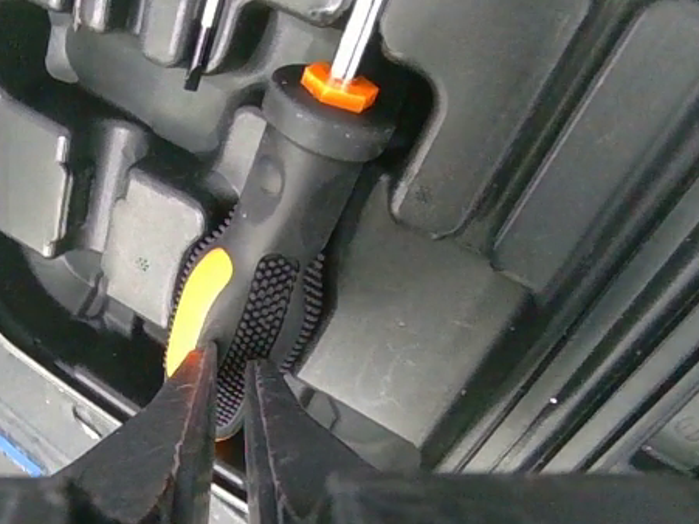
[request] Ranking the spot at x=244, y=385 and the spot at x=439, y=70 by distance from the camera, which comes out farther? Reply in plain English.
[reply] It's the spot at x=244, y=385.
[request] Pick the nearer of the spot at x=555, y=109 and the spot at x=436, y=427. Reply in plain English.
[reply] The spot at x=555, y=109 sits closer.
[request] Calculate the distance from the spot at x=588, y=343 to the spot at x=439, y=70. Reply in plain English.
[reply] Estimated: 2.2 inches.
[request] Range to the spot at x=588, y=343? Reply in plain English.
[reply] Somewhere near 5.1 inches.
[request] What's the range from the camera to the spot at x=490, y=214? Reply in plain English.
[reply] The camera is 5.0 inches from the spot at x=490, y=214.
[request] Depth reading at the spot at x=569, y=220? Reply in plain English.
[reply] 4.8 inches or so.
